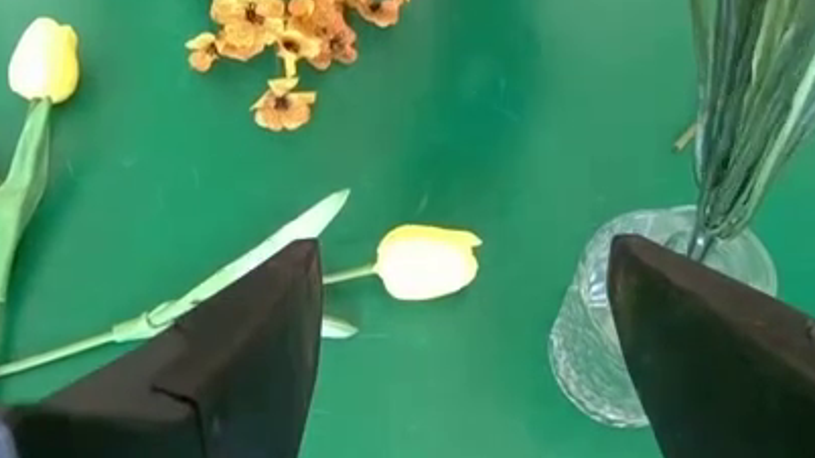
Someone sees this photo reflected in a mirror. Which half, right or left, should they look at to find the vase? Left.
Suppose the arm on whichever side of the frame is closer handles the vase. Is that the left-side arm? No.
